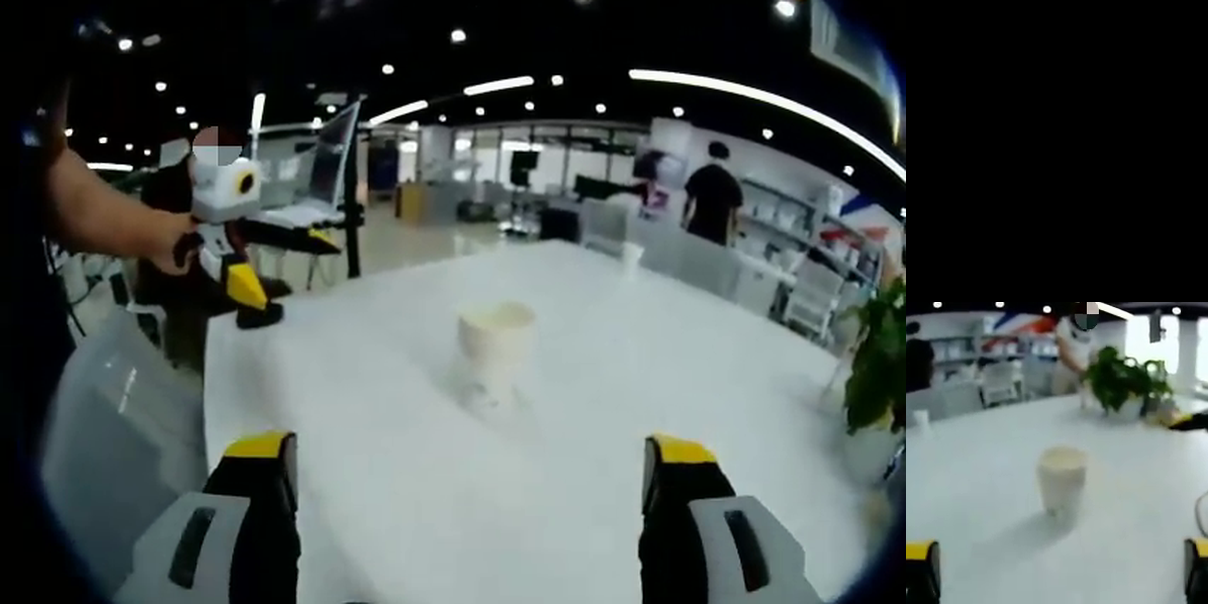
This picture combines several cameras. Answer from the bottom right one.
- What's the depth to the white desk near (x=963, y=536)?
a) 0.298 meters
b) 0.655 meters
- a
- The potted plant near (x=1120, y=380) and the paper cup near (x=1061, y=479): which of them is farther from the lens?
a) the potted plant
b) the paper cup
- a
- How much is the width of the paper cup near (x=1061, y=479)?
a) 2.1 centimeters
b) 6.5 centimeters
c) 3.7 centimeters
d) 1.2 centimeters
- b
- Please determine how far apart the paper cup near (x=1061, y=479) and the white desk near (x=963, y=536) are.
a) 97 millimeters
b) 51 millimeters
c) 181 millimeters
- c
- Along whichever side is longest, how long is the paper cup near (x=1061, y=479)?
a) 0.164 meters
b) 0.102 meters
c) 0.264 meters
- b
